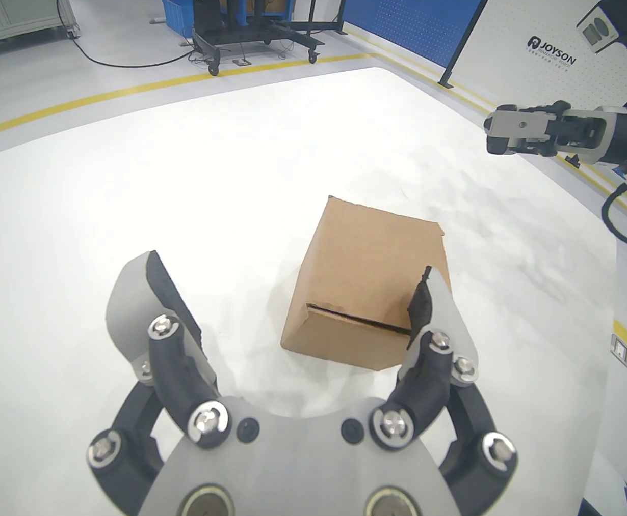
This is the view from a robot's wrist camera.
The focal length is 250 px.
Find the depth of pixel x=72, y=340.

0.15m

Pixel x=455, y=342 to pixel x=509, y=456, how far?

0.03m

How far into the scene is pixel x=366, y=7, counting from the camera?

2.52m

